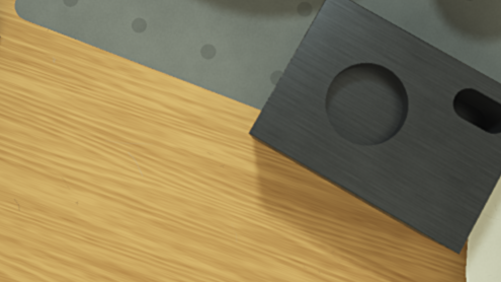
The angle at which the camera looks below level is 87 deg.
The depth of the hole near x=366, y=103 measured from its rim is 1.1 cm.
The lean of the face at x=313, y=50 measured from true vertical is 90 deg.
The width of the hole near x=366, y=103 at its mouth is 3.6 cm.
